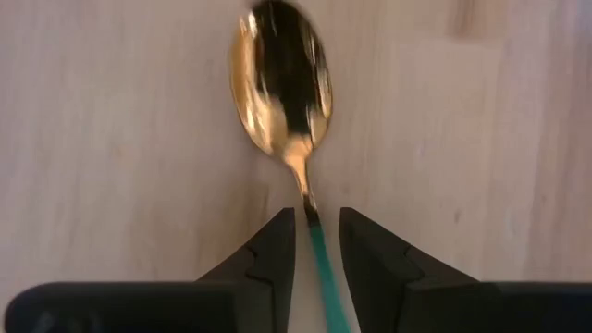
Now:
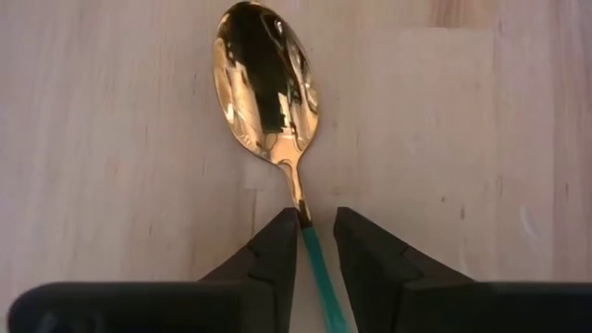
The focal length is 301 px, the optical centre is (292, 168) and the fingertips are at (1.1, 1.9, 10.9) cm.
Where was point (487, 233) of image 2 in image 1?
[476, 235]
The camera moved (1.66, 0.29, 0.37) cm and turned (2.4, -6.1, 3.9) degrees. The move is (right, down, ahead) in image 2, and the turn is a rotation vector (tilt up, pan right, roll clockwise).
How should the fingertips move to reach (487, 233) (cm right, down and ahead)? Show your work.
Match in image 1: (476, 235)
Lens distortion: small
Corrected for the turn = (476, 235) rotated by (-2.4, 6.1, -3.9) degrees = (531, 239)
Shift in x = 531 - 487 = 44 px
Pixels from centre = 531 - 292 = 239 px
Depth = (focal length * move right - pixels from centre * move ahead) / shift = (301 * 1.66 - 239 * 0.37) / 44 = (499.66 - 88.43) / 44 = 411.23 / 44 = 9.3 cm
Right of the camera = (x - centre x) * depth / focal length = (487 - 292) * 9.3 / 301 = 6.0 cm
Down from the camera = (y - centre y) * depth / focal length = (233 - 168) * 9.3 / 301 = 2.0 cm
Offset = (right, down, depth) - fingertips = (6.0, 2.0, 9.3) - (1.1, 1.9, 10.9) = (4.9, 0.1, -1.6) cm
Between the fingers? no
